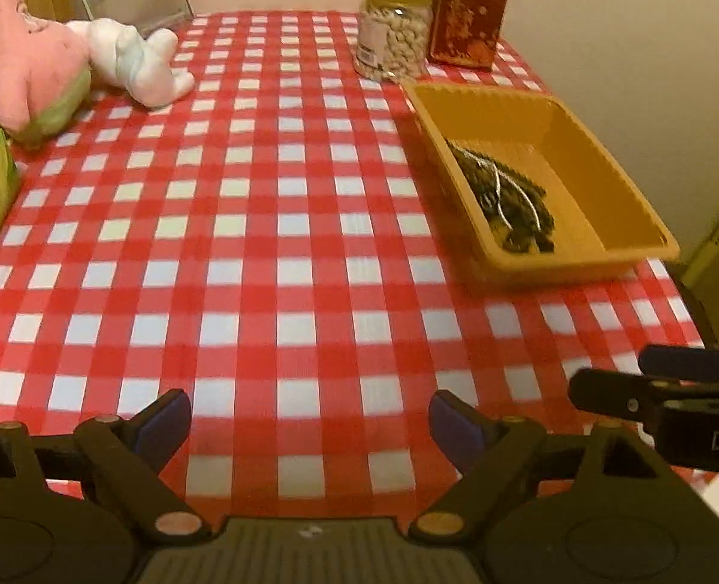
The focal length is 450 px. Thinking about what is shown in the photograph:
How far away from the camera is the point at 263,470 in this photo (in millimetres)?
250

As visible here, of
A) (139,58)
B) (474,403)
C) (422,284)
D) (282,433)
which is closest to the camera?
(282,433)

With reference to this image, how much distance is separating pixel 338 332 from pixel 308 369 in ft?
0.122

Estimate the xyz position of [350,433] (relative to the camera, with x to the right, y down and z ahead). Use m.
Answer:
(-0.004, 0.089, 0.272)

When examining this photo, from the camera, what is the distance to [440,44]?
59.8cm

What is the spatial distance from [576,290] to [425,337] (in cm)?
15.9

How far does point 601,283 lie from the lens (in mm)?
381

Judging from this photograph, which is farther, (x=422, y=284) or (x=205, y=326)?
(x=422, y=284)

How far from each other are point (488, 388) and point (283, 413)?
5.63 inches

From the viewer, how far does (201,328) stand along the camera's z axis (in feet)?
1.006

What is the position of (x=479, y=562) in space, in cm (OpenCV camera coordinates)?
(1.8, 3.8, 5.3)

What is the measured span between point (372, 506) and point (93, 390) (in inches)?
7.89

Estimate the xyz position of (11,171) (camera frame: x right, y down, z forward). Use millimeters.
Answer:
(-357, -128, 348)

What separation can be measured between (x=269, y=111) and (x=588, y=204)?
1.242 ft

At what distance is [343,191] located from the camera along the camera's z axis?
0.418 meters

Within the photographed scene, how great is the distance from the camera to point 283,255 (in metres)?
0.360

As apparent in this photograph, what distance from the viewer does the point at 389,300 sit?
34.3 cm

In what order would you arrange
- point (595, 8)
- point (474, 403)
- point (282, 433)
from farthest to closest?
point (595, 8), point (474, 403), point (282, 433)

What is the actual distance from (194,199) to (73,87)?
234mm

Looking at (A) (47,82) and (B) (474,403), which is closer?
(B) (474,403)

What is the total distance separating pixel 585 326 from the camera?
34.7 centimetres

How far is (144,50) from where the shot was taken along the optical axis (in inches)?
16.06

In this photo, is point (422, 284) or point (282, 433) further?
point (422, 284)
